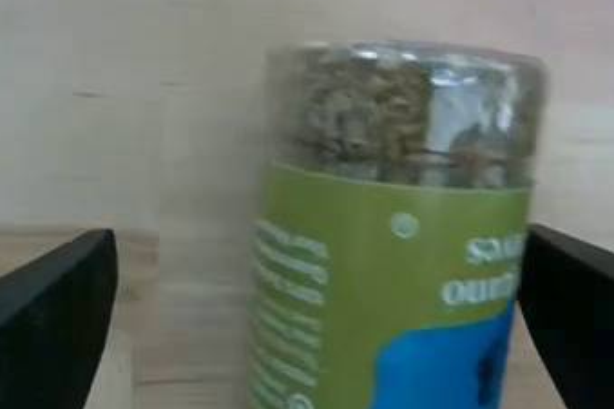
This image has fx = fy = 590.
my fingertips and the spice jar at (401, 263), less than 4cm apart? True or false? True.
